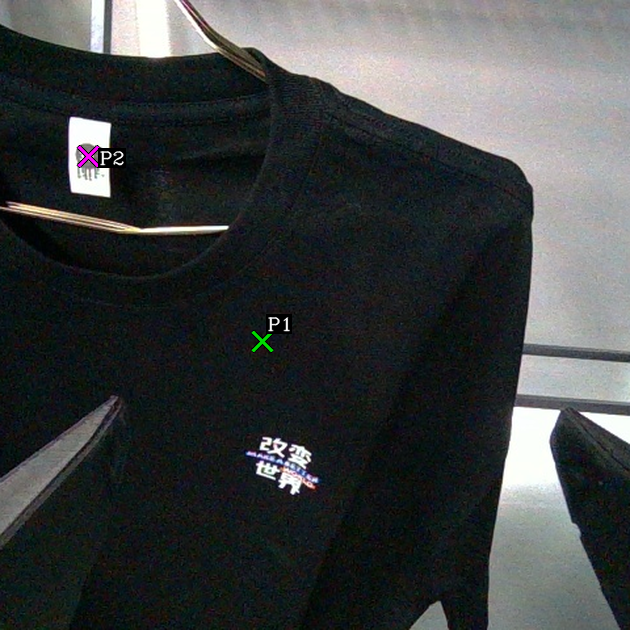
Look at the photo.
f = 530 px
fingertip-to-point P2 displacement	left by 3.9 inches; up by 0.6 inches; forward by 6.2 inches
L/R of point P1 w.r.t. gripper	left
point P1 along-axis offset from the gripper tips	5.8 inches
